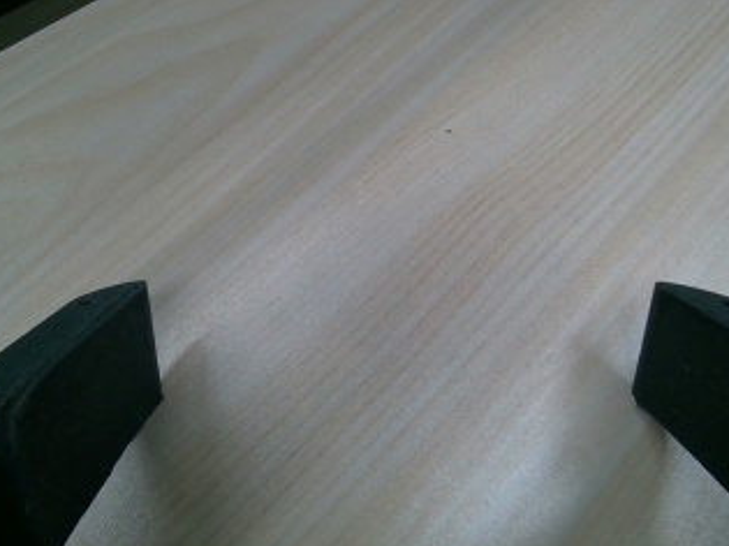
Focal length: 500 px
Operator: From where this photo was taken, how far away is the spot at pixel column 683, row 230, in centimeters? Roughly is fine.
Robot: About 15 centimeters from the camera.
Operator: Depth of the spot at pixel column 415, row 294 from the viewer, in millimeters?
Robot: I'd estimate 144 millimeters.
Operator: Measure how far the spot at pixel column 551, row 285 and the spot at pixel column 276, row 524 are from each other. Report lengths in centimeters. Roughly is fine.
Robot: About 10 centimeters, straight-line.
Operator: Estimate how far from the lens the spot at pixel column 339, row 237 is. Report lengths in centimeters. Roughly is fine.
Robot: Approximately 15 centimeters.
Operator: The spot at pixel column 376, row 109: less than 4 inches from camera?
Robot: No
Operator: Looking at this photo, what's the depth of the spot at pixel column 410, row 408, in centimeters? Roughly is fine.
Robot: It's roughly 13 centimeters from the lens.
